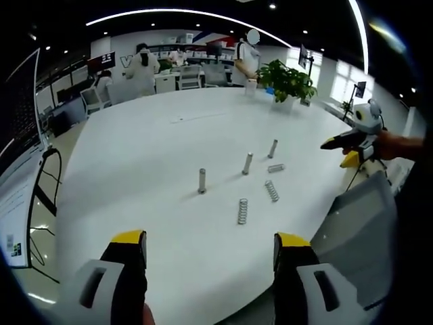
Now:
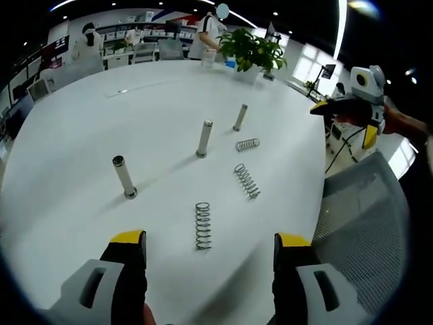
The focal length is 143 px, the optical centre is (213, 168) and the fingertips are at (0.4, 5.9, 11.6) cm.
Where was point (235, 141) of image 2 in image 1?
[268, 166]
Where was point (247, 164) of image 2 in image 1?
[274, 181]
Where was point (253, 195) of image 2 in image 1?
[275, 200]
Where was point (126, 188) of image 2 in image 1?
[201, 187]
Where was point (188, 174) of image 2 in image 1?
[236, 184]
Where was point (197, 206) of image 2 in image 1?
[241, 200]
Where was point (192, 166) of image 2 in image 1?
[239, 179]
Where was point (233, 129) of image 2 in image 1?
[267, 157]
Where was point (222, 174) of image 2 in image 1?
[257, 186]
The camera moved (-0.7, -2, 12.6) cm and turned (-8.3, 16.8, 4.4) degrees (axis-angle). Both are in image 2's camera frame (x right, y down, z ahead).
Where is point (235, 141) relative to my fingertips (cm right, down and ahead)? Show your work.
Same point in image 1: (268, 166)
Lens distortion: too large to triangulate
Depth by eye ~ 26.2 cm
Right of the camera ~ 4.2 cm
Down from the camera ~ -5.1 cm
From the fingertips = (right, down, depth) - fingertips = (4.2, -5.1, 26.2) - (0.4, 5.9, 11.6) = (3.8, -11.0, 14.6) cm
Is that point where the fingertips would close? no
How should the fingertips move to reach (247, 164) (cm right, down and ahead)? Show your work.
Same point in image 1: (274, 181)
Lens distortion: too large to triangulate
Depth by eye ~ 22.8 cm
Right of the camera ~ 5.5 cm
Down from the camera ~ -0.8 cm
From the fingertips = (right, down, depth) - fingertips = (5.5, -0.8, 22.8) - (0.4, 5.9, 11.6) = (5.1, -6.7, 11.2) cm
Is that point where the fingertips would close? no
